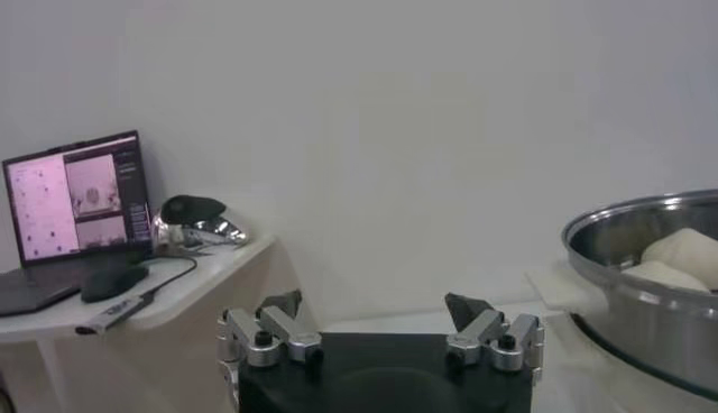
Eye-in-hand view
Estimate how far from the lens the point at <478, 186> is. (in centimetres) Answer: Roughly 67.7 cm from the viewpoint.
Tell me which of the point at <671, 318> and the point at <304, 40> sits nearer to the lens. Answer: The point at <671, 318> is nearer the lens.
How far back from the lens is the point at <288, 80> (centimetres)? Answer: I'd estimate 69.2 cm.
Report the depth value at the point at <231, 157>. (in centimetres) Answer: Maybe 73.9 cm.
